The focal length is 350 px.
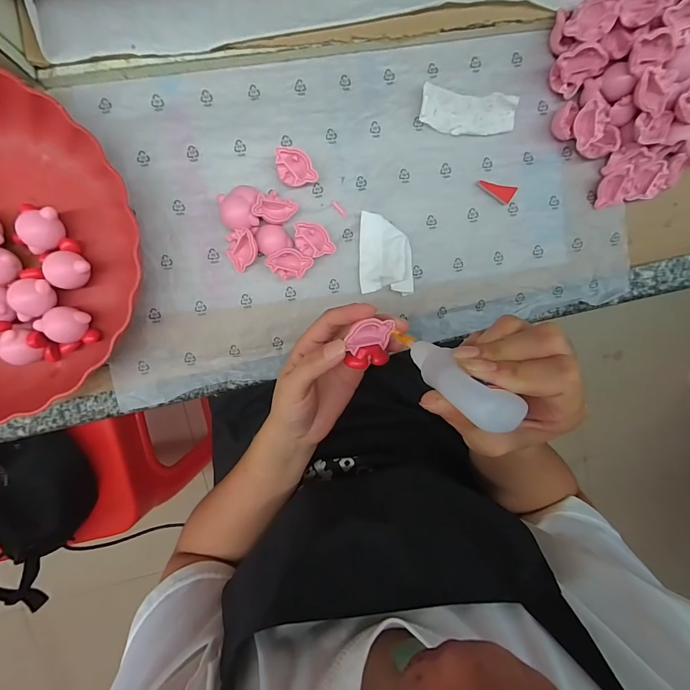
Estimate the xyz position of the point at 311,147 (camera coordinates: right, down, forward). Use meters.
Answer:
(-0.028, -0.168, 0.299)

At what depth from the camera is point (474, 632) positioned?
0.684ft

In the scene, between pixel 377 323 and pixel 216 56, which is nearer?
pixel 377 323

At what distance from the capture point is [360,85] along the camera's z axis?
0.299 m

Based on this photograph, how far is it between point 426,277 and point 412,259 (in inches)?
0.82

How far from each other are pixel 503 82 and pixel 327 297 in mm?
243

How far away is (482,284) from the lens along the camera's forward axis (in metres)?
0.326

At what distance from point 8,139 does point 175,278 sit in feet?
0.530

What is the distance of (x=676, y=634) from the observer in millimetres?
195

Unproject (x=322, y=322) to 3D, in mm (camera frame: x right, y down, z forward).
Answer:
(-16, -16, 253)

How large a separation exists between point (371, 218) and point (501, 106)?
0.147m

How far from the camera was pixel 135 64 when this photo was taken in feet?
0.899

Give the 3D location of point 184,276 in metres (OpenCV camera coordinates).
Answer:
(-0.135, -0.057, 0.297)

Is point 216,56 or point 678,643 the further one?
point 216,56

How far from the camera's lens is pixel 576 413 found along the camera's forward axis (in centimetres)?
16.1

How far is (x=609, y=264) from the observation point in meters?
0.335

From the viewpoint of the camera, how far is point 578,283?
1.105ft

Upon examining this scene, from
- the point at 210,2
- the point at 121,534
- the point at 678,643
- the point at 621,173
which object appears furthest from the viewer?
the point at 121,534

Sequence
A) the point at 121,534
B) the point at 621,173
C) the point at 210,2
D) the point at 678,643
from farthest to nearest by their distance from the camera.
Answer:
the point at 121,534, the point at 621,173, the point at 210,2, the point at 678,643

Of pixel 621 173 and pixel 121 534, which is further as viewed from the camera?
pixel 121 534

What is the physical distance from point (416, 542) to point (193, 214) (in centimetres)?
31.2

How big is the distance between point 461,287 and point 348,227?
116 millimetres

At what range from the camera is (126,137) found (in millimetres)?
283
